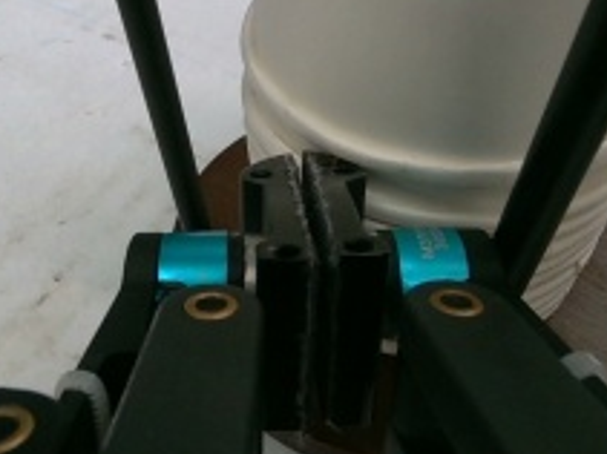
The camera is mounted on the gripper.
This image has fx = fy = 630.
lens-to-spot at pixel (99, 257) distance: 6 in
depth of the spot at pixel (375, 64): 3 in
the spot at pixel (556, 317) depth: 6 in
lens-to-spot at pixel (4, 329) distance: 6 in
